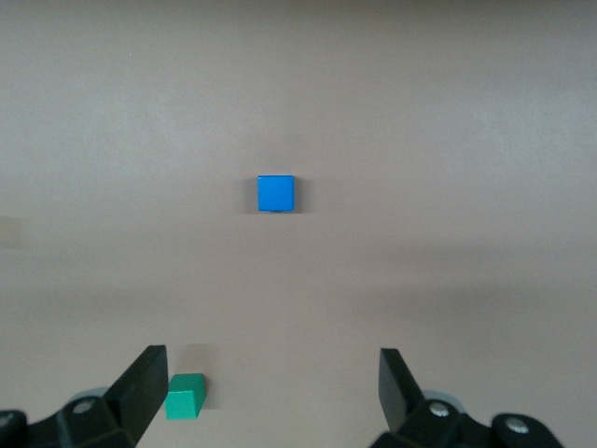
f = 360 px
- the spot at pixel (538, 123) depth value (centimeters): 53.8
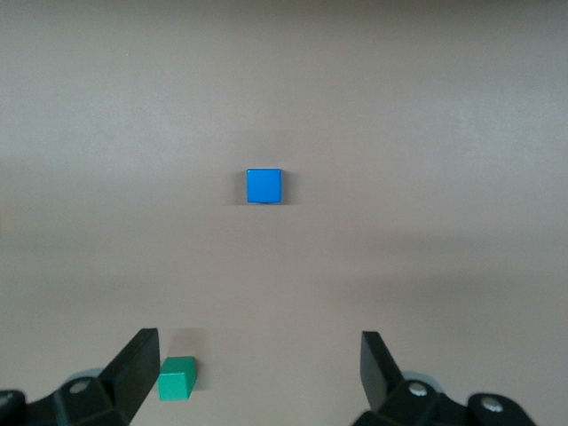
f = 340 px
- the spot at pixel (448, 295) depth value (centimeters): 58.3
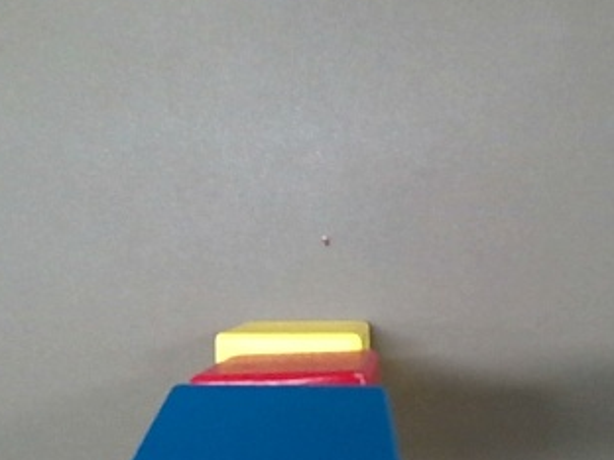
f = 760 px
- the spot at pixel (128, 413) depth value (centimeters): 31.1
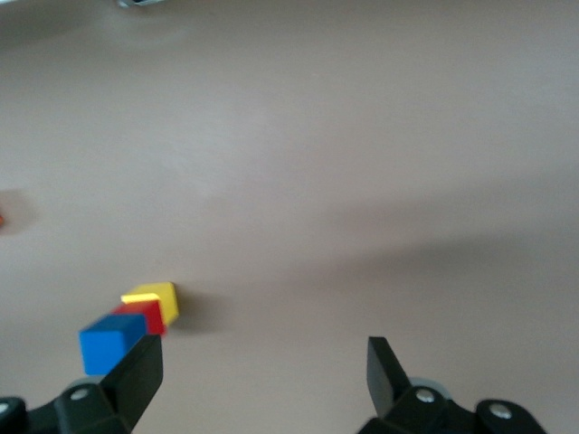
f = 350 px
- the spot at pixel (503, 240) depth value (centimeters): 44.7
